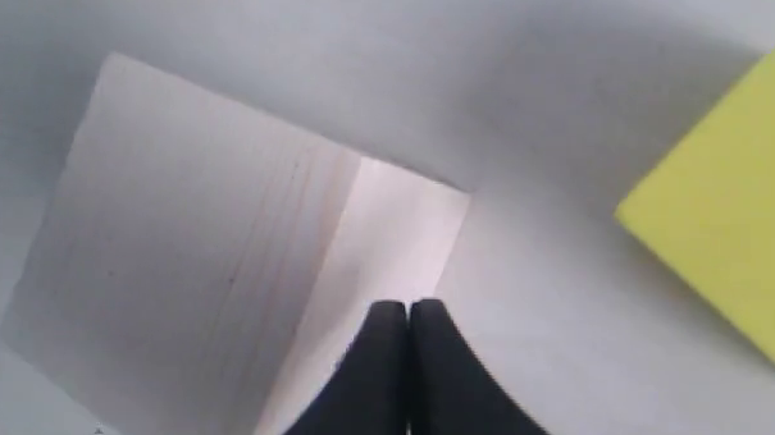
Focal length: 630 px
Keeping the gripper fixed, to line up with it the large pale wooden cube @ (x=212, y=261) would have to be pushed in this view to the right.
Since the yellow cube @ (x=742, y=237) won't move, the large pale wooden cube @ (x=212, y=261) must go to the right in the image to meet it.
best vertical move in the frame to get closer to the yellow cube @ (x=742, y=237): up
